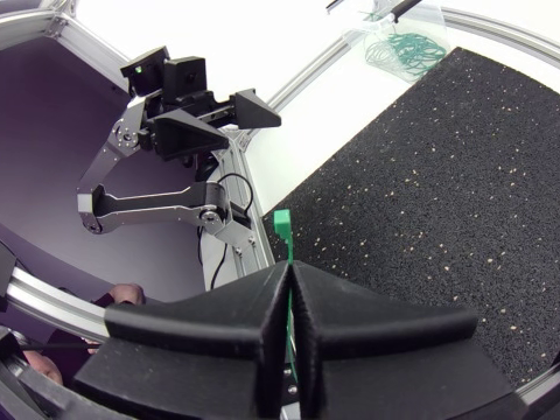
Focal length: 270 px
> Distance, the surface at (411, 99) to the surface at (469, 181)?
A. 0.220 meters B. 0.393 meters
A.
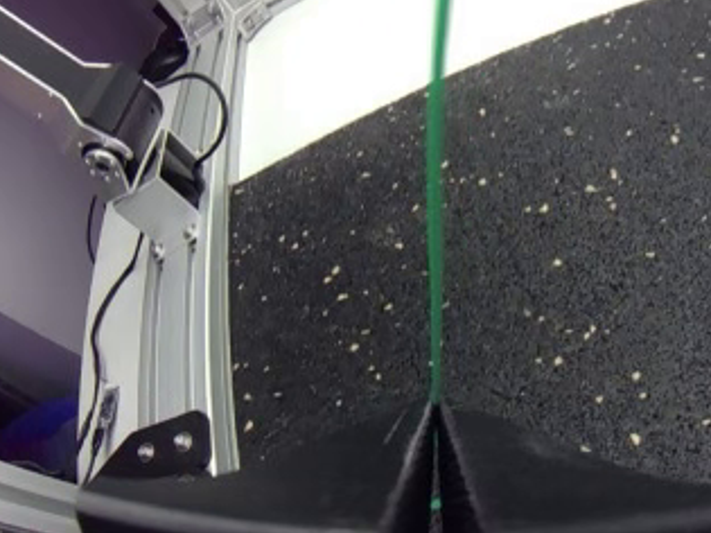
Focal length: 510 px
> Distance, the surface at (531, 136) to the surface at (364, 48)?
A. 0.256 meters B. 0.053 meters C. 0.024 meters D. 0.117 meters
A.
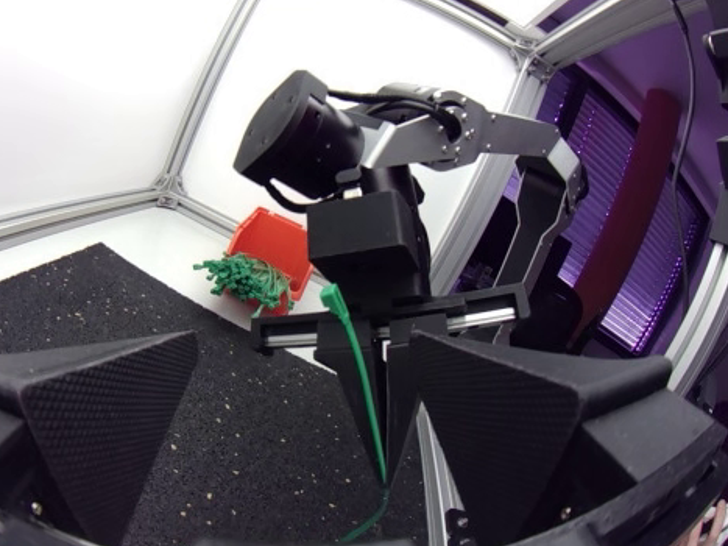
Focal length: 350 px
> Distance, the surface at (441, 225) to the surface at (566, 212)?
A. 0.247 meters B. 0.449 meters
B.
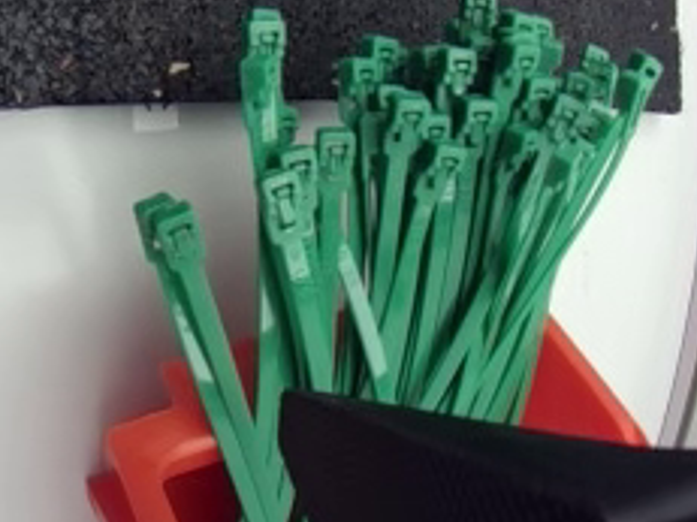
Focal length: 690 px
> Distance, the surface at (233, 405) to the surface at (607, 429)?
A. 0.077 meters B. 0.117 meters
B.
